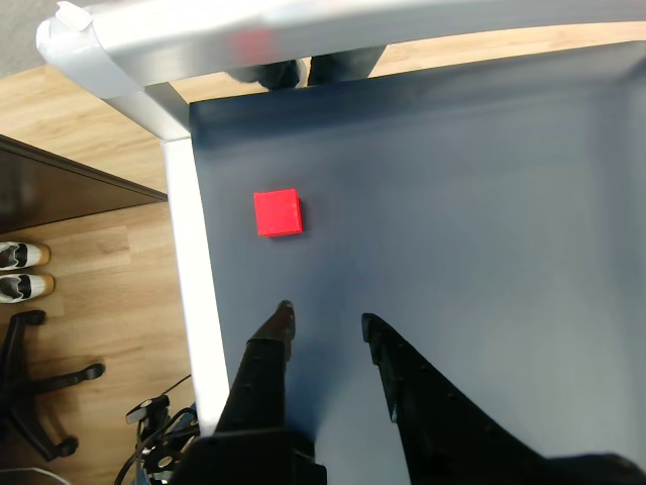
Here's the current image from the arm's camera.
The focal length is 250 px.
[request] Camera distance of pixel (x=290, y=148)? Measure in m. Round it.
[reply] It's roughly 0.20 m from the lens.
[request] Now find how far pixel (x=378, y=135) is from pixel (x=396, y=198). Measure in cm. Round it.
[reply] Somewhere around 5 cm.
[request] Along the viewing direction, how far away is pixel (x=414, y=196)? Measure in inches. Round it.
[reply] 8 in, roughly.
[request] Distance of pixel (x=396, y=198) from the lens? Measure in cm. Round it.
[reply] It's about 20 cm away.
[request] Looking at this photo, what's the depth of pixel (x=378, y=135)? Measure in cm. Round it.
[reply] Approximately 20 cm.
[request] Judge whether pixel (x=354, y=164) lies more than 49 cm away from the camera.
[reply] no
